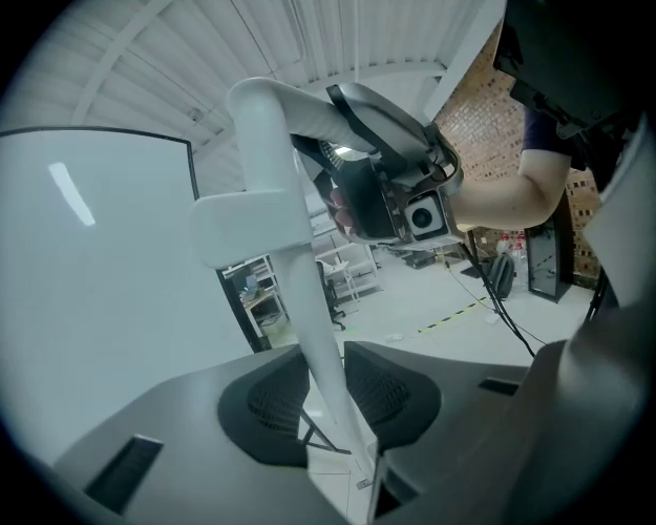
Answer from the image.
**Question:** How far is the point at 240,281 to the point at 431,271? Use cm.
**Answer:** 368.3 cm

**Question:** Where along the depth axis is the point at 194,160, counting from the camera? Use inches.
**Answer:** 56.9 in

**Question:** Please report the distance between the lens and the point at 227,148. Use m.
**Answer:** 1.668 m

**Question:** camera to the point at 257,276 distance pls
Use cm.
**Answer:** 310.0 cm

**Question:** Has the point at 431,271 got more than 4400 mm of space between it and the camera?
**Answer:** no

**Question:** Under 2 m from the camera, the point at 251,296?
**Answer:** no

